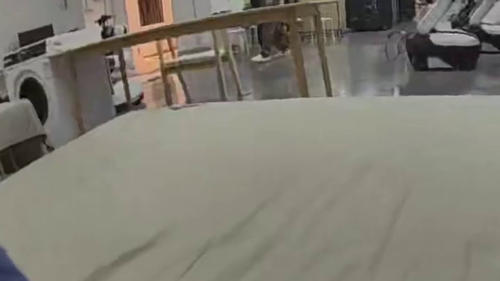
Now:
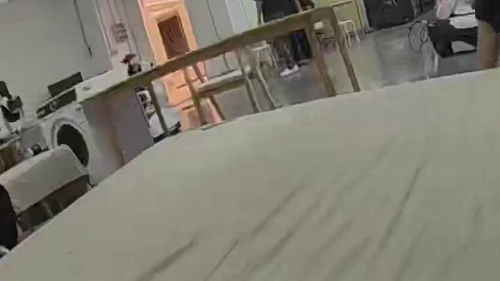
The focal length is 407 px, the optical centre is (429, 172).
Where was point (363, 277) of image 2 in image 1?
out of view
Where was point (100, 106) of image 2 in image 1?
[68, 64]
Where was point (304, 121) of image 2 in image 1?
[283, 121]
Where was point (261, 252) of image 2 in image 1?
[236, 261]
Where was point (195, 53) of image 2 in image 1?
[172, 26]
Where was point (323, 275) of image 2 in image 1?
out of view
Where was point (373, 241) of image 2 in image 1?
[360, 267]
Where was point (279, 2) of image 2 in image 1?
out of view
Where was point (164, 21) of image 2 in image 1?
out of view
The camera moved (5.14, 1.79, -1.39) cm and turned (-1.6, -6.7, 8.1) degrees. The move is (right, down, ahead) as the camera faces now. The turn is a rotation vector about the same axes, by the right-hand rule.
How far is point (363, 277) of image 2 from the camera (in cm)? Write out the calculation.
In image 1: out of view, so can't triangulate
Depth ≈ 38.1 cm
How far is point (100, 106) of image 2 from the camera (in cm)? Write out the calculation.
In image 1: (68, 64)
Lens distortion: too large to triangulate
Depth ≈ 203.7 cm
